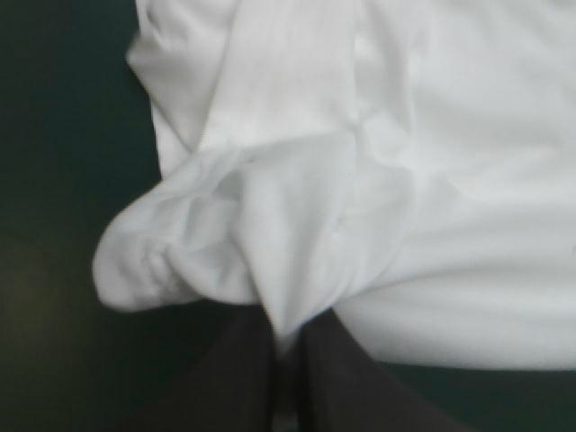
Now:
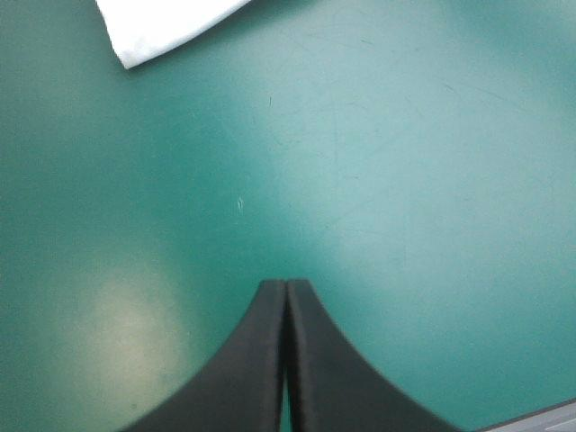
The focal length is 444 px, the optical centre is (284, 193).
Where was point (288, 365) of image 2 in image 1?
on the gripper
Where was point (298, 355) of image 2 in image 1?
on the gripper
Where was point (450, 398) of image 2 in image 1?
out of view
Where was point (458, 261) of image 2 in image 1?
out of view
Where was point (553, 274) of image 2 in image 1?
out of view
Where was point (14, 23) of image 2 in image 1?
out of view
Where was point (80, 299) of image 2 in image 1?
out of view
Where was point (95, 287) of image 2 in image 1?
out of view
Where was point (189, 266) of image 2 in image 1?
out of view
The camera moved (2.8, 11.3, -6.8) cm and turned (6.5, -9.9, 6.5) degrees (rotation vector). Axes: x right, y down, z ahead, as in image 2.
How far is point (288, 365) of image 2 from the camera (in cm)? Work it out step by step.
In image 1: it moves with the camera, so can't triangulate
Depth: about 10.3 cm
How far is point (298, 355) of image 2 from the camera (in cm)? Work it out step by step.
In image 1: it moves with the camera, so can't triangulate
Depth: about 8.2 cm
